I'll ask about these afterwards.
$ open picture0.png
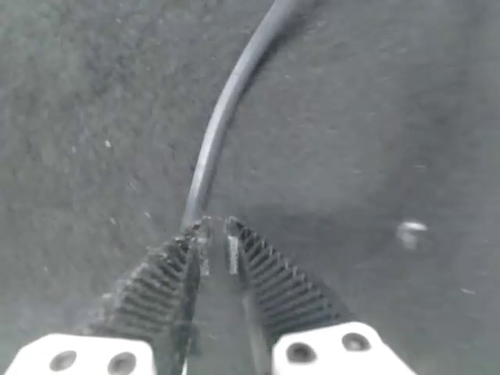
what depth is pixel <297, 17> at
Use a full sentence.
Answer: The distance from the camera to pixel <297, 17> is 125 mm.
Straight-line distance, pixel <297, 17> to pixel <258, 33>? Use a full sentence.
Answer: Pixel <258, 33> lies at a distance from pixel <297, 17> of about 15 mm.
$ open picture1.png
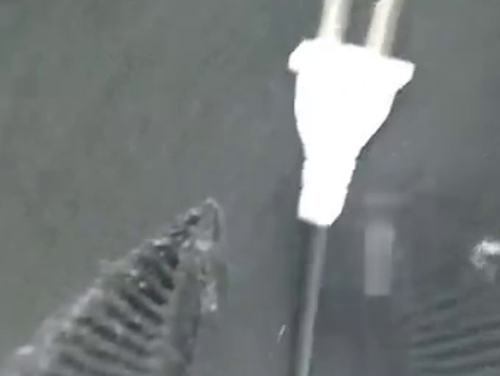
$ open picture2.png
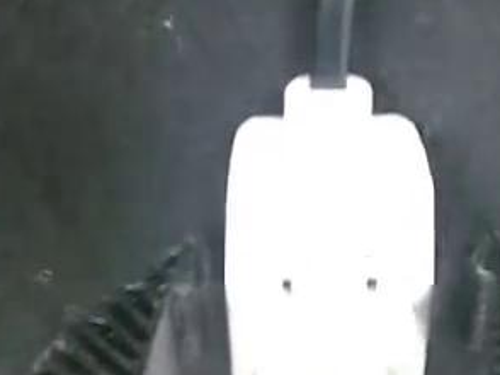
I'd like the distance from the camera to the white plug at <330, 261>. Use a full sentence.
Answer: In camera coordinates, the white plug at <330, 261> has a depth of 105 mm.
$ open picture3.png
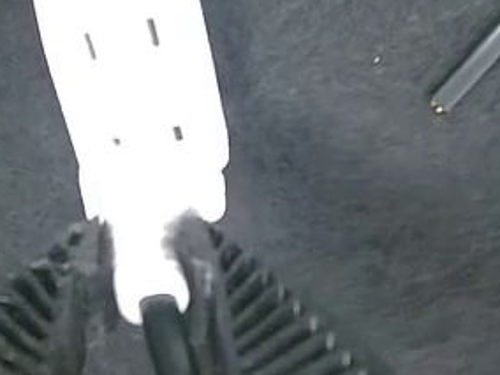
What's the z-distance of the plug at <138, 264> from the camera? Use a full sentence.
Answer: The estimated depth of the plug at <138, 264> from the camera is 128 mm.
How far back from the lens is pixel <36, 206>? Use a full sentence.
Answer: The depth at pixel <36, 206> is 177 mm.
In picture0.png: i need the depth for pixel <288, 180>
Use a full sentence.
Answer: Along the camera's viewing axis, pixel <288, 180> is 139 mm out.
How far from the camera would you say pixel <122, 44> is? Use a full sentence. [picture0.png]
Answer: The distance from the camera to pixel <122, 44> is 120 mm.
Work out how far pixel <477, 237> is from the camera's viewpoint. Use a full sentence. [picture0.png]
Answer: Pixel <477, 237> is at a depth of 157 mm.
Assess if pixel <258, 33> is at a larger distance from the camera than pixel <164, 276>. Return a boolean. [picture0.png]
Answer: true
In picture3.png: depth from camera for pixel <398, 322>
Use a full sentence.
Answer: The z-distance from the camera to pixel <398, 322> is 198 mm.
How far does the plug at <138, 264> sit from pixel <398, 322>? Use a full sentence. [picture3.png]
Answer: As the crow flies, pixel <398, 322> to the plug at <138, 264> is 90 mm.
